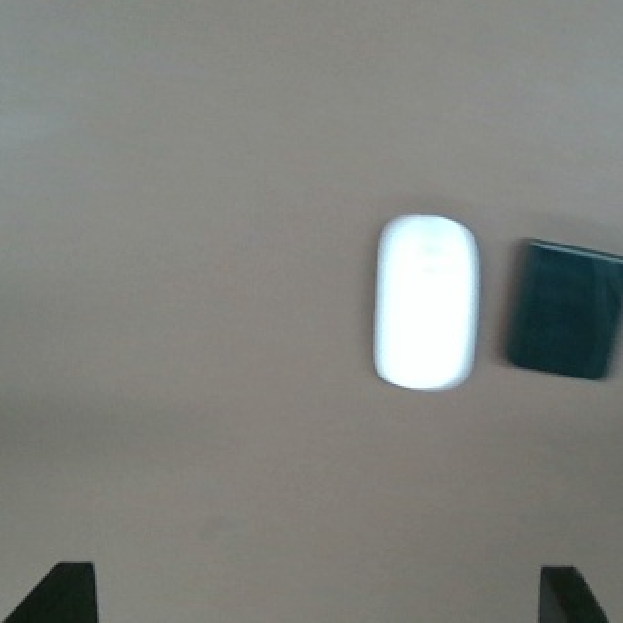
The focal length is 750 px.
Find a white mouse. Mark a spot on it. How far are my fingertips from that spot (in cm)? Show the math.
Where the fingertips would meet: at (317, 607), depth: about 16.4 cm
White mouse: at (429, 257), depth: about 47.0 cm
Forward = object depth - fingertip depth = 47.0 - 16.4 = 30.6 cm
Right of the fingertips: about 5.1 cm
Down from the fingertips: about -10.3 cm
Total distance = sqrt(forward^2 + right^2 + down^2) = sqrt(30.6^2 + 5.1^2 + (-10.3)^2) = 32.7 cm
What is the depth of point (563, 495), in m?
0.525
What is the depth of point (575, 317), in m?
0.499
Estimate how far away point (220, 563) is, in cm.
52.3
